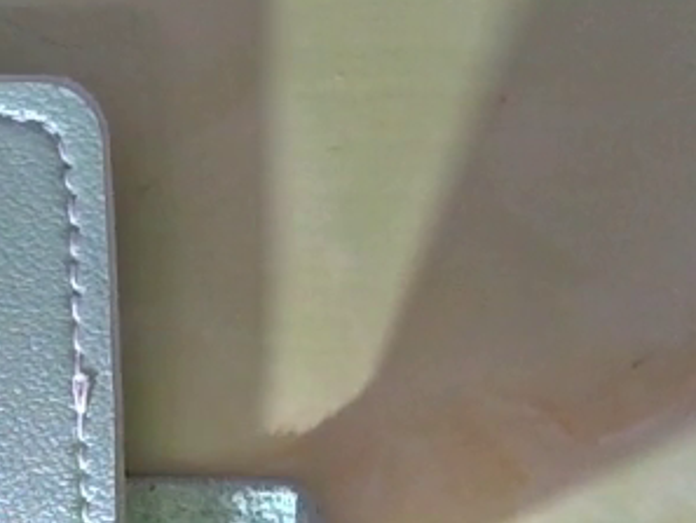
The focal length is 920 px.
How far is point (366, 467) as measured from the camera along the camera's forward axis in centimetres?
9.4

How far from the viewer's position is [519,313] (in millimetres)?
89

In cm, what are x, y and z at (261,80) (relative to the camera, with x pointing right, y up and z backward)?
(-0.8, 1.7, -8.3)

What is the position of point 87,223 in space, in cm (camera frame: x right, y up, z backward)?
(-2.4, 0.3, -8.3)

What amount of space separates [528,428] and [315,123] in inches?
1.46

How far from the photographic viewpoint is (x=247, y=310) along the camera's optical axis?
8.9 centimetres

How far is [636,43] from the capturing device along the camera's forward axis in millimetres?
82

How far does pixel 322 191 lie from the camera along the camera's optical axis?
86 millimetres

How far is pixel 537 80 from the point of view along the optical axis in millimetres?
83

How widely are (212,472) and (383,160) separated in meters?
0.037

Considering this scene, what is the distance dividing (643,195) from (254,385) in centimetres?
4.2

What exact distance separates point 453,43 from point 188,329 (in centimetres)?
3.7

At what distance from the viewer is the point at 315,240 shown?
0.287 ft

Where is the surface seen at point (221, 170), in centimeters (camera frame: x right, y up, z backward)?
(-1.2, 0.9, -8.6)

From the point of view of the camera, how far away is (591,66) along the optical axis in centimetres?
8.3

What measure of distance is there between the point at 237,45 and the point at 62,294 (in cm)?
2.8

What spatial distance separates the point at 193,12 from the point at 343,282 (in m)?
0.029

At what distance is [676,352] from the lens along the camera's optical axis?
0.090 meters
